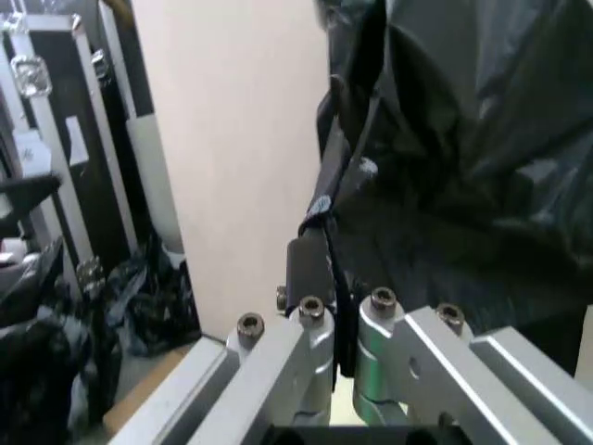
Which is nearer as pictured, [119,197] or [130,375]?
[130,375]

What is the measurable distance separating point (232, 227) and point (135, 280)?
1.984 feet

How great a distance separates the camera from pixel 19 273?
0.820m

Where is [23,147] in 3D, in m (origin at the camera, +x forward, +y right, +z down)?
(0.851, -0.765, -0.162)

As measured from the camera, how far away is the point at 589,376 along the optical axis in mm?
363

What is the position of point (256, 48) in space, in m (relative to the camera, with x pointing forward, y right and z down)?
(0.505, -0.061, -0.220)

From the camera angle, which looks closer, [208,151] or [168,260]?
[208,151]

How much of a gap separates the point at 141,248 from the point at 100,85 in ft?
1.459

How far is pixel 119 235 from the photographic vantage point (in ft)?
3.555

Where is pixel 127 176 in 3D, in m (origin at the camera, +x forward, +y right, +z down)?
(1.124, -0.619, -0.133)

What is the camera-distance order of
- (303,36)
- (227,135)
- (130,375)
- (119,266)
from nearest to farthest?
(303,36) → (227,135) → (130,375) → (119,266)

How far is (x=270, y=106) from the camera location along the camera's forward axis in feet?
1.700

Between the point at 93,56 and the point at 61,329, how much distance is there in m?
0.662

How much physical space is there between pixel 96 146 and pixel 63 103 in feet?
0.419

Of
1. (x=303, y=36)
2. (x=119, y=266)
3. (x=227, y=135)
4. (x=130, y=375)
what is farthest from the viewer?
(x=119, y=266)

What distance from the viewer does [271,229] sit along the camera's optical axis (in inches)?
23.29

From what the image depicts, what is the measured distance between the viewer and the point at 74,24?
36.27 inches

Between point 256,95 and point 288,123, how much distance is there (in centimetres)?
7.5

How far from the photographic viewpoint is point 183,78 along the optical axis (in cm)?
62.1

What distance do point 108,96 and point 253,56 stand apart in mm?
796

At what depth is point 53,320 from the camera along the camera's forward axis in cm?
71.7

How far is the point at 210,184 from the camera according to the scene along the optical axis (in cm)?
65.8

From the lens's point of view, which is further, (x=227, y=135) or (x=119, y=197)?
(x=119, y=197)
